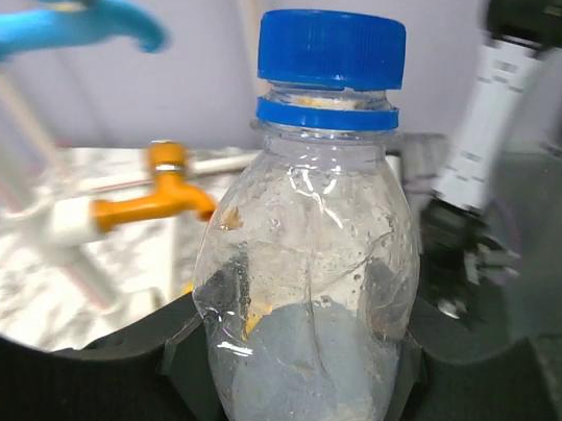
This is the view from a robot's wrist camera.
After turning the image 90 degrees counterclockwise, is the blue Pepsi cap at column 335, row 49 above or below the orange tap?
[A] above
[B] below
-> [A] above
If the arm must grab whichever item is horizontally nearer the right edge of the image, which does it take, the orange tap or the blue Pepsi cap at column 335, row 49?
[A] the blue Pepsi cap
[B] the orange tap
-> [A] the blue Pepsi cap
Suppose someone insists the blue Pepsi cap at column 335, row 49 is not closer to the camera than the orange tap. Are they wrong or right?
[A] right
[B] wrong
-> [B] wrong
